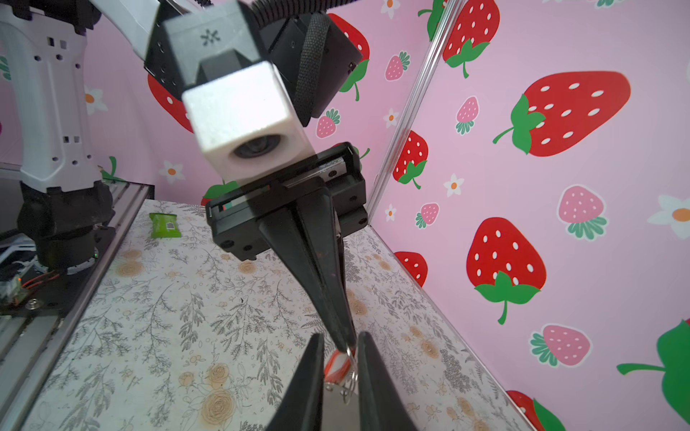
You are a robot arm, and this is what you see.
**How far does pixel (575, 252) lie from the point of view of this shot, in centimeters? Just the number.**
45.4

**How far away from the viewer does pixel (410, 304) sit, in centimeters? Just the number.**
63.3

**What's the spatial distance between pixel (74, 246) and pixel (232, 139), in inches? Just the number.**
19.4

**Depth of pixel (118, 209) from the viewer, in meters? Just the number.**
0.557

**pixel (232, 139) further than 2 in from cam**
yep

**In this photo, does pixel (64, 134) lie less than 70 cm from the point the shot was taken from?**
yep

